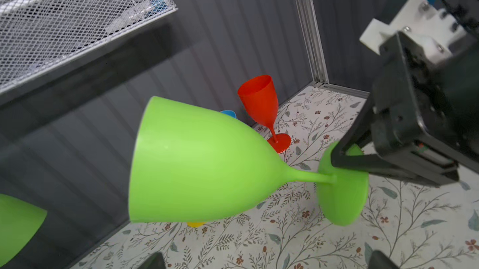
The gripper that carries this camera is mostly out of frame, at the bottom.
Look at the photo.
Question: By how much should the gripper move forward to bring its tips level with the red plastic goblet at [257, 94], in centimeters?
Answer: It's 39.1 centimeters.

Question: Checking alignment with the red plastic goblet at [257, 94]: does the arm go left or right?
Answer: The red plastic goblet at [257, 94]? left.

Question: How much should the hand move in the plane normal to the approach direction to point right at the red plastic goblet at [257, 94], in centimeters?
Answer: Move 1.1 centimeters to the left and 4.4 centimeters down.

